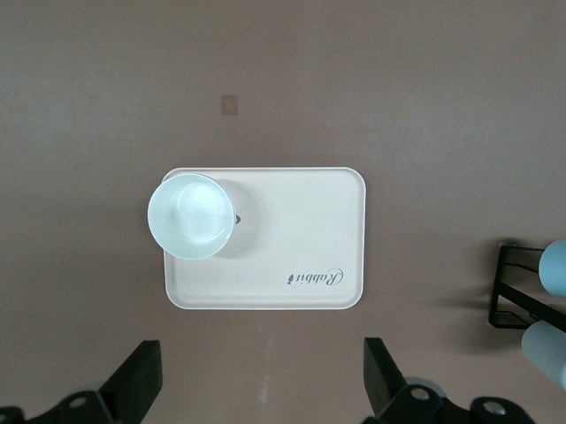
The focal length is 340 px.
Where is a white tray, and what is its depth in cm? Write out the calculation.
Pixel: (294, 252)
Opposite edges: (264, 168), (264, 308)
Apparent size = 308 - 168 = 140 px
Physical size ~ 21.9 cm
Depth = focal length * physical size / apparent size = 340 * 21.9 / 140 = 53.2 cm
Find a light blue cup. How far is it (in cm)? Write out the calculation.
Pixel: (553, 260)
Opposite edges: (552, 243), (552, 293)
Apparent size = 293 - 243 = 50 px
Physical size ~ 6.8 cm
Depth = focal length * physical size / apparent size = 340 * 6.8 / 50 = 46.2 cm
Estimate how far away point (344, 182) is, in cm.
51.1
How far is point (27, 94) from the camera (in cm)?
50.0
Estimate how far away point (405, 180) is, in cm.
51.3
